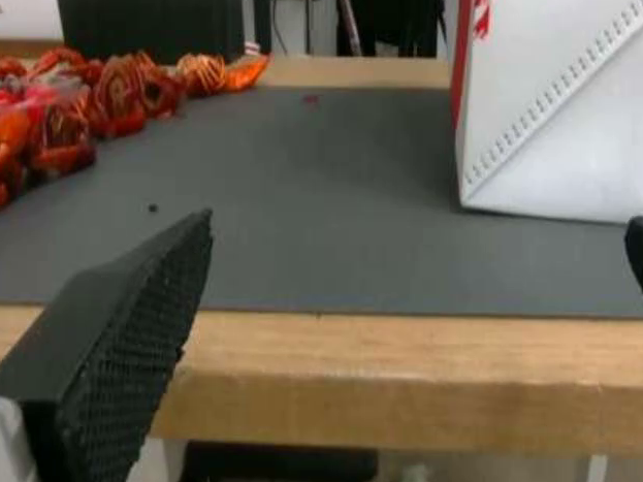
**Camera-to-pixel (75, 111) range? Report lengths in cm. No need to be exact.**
36cm

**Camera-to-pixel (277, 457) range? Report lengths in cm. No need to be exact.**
123cm

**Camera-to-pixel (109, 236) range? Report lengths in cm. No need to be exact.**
26cm

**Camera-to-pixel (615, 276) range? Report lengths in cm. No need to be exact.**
20cm

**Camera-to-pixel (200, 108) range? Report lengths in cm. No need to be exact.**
49cm

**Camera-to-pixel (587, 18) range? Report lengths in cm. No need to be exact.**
22cm

